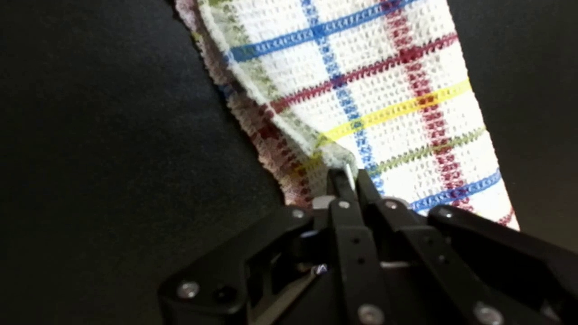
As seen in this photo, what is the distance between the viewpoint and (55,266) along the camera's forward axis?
5.97 inches

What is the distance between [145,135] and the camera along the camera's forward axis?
0.16 m

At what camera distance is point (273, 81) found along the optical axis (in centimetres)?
17.4

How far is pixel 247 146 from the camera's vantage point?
0.18 metres

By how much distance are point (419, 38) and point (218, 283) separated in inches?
6.54

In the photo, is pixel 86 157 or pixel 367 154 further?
pixel 367 154

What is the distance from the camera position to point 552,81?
0.816 ft

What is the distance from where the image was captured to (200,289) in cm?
8.5

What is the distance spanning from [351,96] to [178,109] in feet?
0.30

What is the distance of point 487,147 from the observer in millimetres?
196

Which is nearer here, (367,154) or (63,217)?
(63,217)

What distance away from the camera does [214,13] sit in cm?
16.3

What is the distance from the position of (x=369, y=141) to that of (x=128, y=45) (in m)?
0.13

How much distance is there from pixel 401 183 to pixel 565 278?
0.342 feet

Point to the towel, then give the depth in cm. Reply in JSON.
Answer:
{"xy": [374, 67], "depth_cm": 18.4}

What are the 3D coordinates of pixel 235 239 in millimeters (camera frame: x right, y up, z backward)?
(-18, -24, -106)

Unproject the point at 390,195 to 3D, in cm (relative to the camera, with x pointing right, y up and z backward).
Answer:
(5.8, -1.9, -19.1)

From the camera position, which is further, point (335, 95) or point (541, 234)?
point (541, 234)
